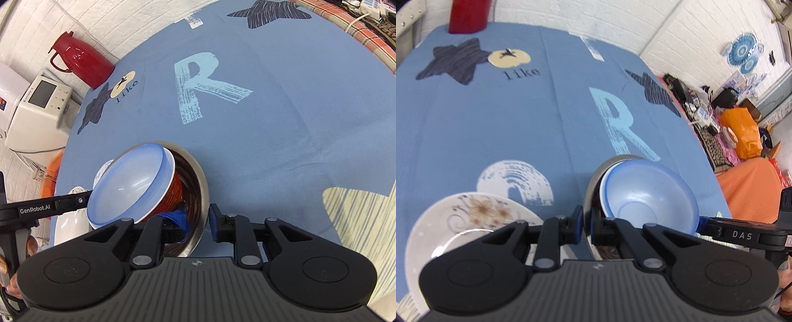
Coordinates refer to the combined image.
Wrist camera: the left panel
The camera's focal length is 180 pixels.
Estimate how far from the lens the red bowl @ [172, 196] is. (in inches)
=> 5.0 in.
What's the as-the-crow-flies distance from the red thermos @ [81, 61] to the steel bowl @ [204, 188] in inches?
=> 29.2 in.
For this image, determine the depth of the steel bowl @ [204, 188]. (in inches)
=> 5.5 in.
Which object has the greater depth, the blue bowl @ [128, 183] or the red thermos @ [81, 61]?
=> The red thermos.
I'm trying to figure out if point [48, 86] or point [332, 35] is closer to the camera. Which?
=> Point [332, 35].
Point [184, 31] is how far from the camera in inches?
=> 18.7 in.
